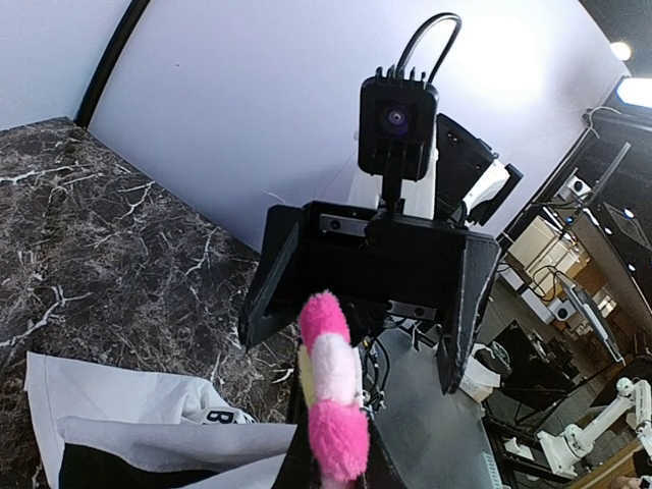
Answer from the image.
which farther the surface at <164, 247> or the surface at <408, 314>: the surface at <164, 247>
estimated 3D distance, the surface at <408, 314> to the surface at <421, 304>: 1.0 cm
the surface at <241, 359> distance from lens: 47.9 cm
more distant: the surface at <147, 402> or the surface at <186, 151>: the surface at <186, 151>
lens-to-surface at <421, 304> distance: 19.6 cm
